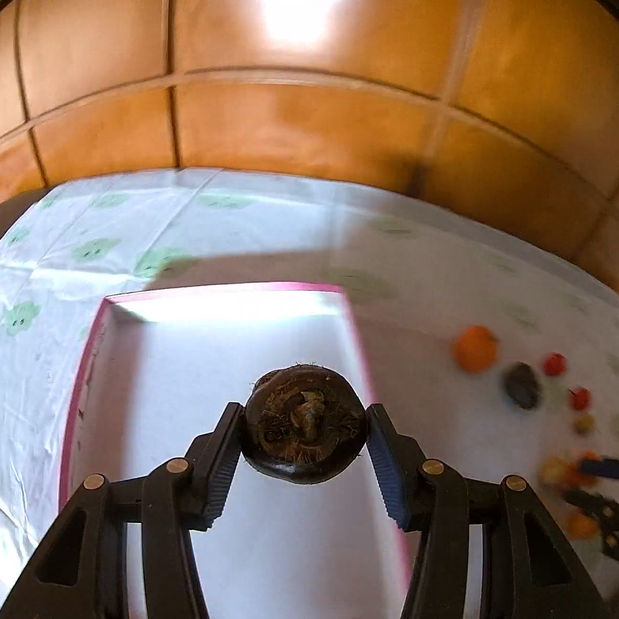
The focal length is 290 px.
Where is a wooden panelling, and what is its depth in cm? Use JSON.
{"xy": [114, 134], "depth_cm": 33.4}
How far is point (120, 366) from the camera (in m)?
0.185
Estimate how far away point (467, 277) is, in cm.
29.1
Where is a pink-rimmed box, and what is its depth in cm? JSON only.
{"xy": [164, 360], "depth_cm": 19.3}
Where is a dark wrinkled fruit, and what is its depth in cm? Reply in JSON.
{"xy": [304, 431], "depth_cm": 9.7}
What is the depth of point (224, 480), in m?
0.079
